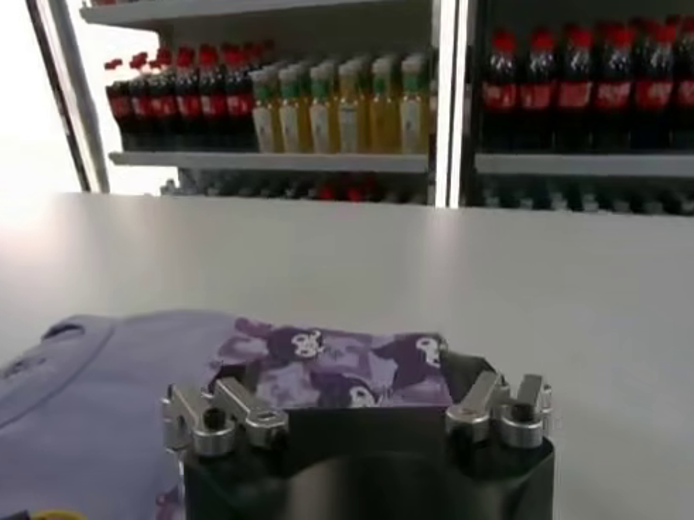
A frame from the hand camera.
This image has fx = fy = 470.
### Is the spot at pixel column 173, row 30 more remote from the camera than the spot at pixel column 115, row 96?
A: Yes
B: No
A

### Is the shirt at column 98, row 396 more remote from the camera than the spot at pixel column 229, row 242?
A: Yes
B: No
B

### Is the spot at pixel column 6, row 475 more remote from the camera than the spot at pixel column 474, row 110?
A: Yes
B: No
B

